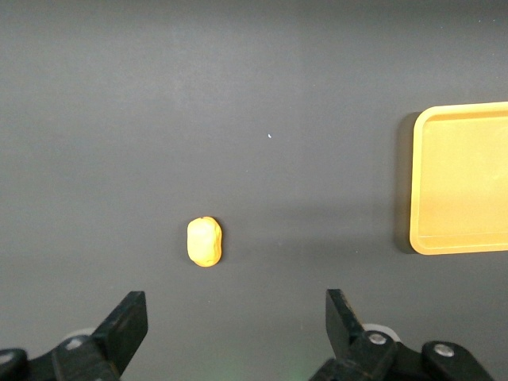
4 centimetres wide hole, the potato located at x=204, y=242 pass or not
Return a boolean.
False
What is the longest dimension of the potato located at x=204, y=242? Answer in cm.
I'd put the potato located at x=204, y=242 at 9 centimetres.
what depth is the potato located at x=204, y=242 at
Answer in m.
Estimated at 0.53 metres.
